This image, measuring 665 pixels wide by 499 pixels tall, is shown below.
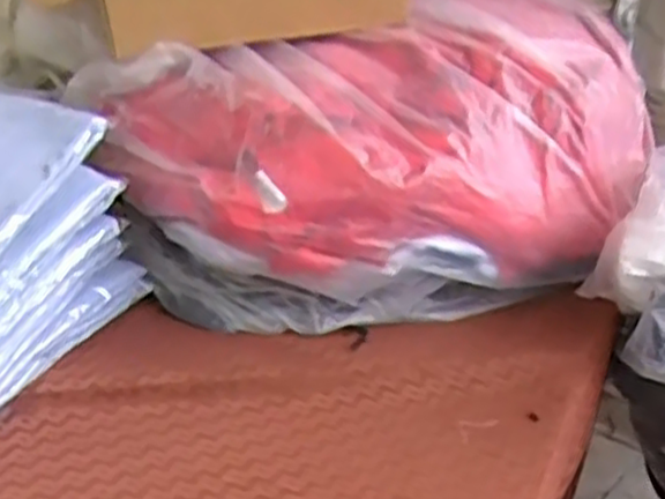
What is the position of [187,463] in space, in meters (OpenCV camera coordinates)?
(-0.114, 0.170, 0.669)

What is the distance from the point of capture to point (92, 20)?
74.5 centimetres

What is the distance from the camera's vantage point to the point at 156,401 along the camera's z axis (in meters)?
0.725

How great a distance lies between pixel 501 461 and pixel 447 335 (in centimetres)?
16.2

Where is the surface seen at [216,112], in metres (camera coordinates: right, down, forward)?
(-0.092, -0.110, 0.705)

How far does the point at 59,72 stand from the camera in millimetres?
847

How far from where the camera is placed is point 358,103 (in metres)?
0.726

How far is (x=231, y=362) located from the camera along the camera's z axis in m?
0.753

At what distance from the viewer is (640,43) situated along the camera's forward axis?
3.631ft

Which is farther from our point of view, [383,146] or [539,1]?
[539,1]

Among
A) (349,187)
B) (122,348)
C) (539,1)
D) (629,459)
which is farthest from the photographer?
(629,459)

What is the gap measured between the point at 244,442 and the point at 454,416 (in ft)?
0.589

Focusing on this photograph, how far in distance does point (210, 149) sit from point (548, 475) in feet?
1.279

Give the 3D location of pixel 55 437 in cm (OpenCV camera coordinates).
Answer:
(-22.1, 15.2, 69.4)

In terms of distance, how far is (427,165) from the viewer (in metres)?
0.693

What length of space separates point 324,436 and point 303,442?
19 mm

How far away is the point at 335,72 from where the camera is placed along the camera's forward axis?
0.751m

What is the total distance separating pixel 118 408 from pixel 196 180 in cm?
20.3

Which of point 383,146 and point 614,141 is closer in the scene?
point 383,146

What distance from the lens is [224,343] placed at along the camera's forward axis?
0.768 m

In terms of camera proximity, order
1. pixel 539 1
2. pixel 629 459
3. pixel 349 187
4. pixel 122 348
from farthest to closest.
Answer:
pixel 629 459 > pixel 539 1 > pixel 122 348 > pixel 349 187

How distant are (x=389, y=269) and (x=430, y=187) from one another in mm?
84
